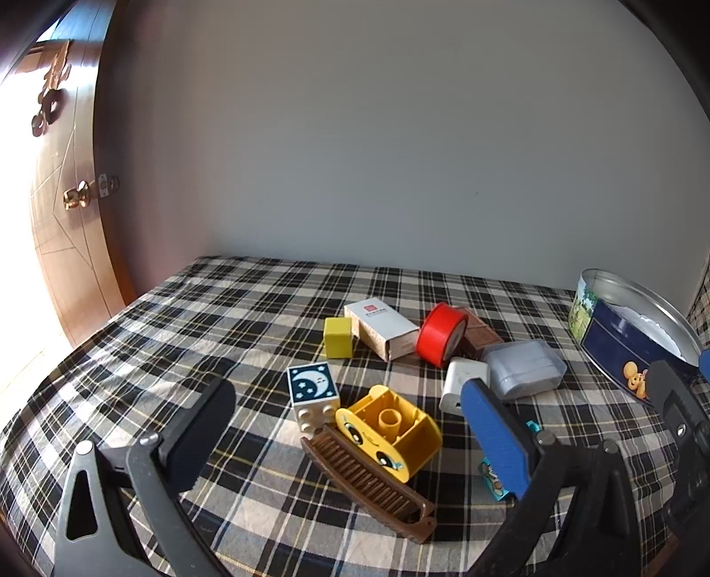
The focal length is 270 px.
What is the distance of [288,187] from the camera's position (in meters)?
0.433

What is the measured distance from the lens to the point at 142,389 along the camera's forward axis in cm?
19.6

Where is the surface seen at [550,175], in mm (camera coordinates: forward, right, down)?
(316, 337, -213)

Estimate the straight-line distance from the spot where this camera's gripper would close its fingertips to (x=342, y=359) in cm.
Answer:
12.0

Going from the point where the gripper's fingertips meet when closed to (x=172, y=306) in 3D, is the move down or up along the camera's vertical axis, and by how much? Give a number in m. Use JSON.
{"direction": "up", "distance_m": 0.032}

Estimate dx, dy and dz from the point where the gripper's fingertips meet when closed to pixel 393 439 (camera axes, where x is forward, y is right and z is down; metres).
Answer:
(0.012, 0.027, 0.043)

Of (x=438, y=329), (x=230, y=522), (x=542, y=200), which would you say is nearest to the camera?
(x=230, y=522)

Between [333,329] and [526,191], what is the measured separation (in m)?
0.381

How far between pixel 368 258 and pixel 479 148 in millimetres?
265

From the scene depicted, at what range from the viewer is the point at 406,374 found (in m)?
0.229

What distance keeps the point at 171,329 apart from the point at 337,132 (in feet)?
1.242

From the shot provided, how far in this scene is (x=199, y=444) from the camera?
2.77 inches

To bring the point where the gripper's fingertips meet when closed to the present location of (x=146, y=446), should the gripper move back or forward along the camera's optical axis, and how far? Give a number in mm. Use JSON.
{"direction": "back", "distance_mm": 75}

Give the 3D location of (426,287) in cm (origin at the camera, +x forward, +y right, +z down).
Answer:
(37.9, 11.5, -2.4)

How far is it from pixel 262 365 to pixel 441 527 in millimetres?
199

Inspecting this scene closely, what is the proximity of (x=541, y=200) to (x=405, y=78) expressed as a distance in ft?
0.967

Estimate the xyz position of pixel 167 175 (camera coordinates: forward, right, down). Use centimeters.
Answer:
(46.4, -40.2, -28.9)

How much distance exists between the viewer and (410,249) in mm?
435

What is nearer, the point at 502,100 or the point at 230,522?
the point at 230,522

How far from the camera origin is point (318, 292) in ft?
1.205

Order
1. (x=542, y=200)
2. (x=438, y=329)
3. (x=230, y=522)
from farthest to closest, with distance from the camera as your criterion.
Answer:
1. (x=542, y=200)
2. (x=438, y=329)
3. (x=230, y=522)

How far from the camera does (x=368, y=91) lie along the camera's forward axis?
0.330m

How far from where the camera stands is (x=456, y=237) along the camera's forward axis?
409 millimetres

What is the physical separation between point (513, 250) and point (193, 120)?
0.663 m

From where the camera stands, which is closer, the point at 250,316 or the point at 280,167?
the point at 250,316

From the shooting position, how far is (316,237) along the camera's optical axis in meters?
0.462

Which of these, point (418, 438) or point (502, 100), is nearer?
point (418, 438)
